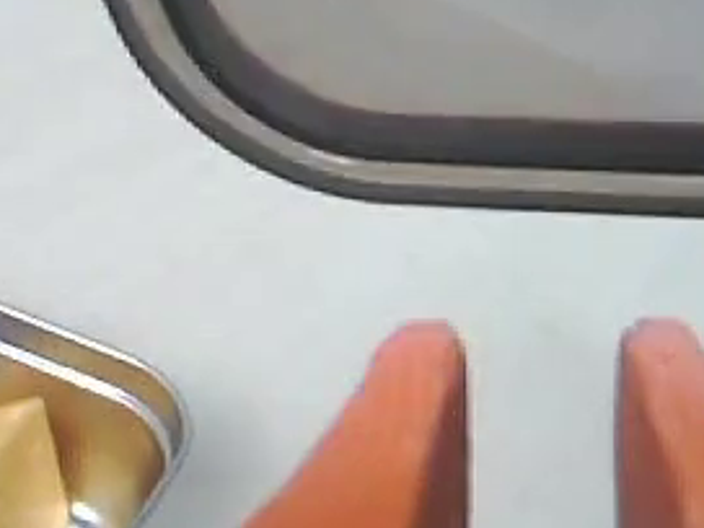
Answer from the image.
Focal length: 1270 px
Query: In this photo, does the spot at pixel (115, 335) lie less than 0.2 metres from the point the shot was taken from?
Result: no
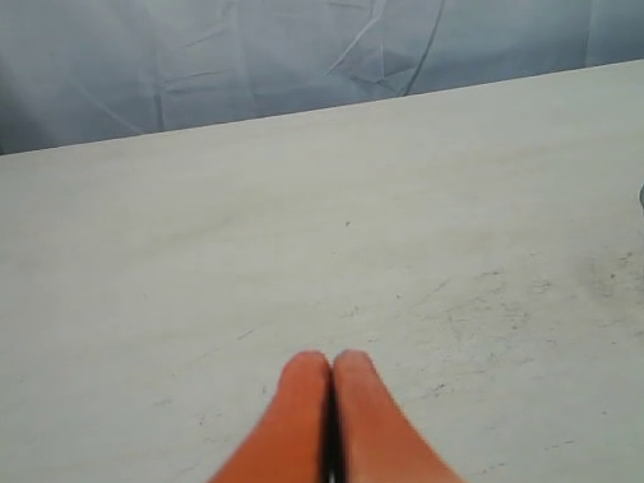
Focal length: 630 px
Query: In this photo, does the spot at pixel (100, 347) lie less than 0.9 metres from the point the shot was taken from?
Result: yes
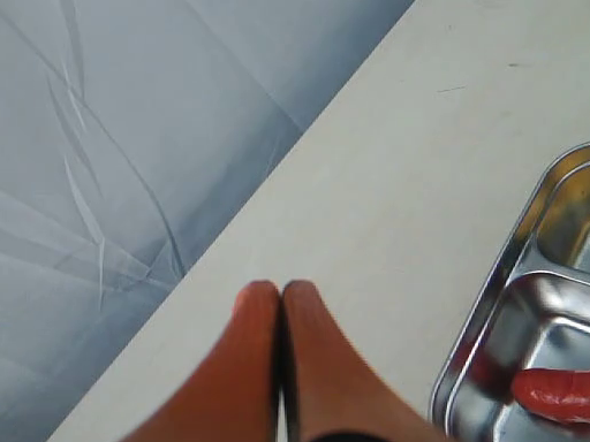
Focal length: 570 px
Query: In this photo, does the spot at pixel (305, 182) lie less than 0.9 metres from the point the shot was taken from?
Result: yes
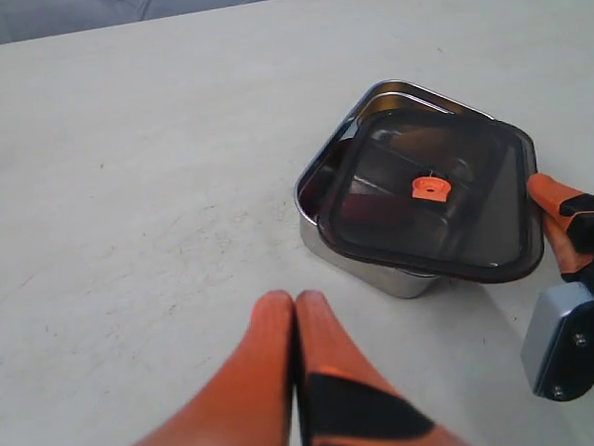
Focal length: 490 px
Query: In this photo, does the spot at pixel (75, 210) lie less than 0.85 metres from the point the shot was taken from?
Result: yes
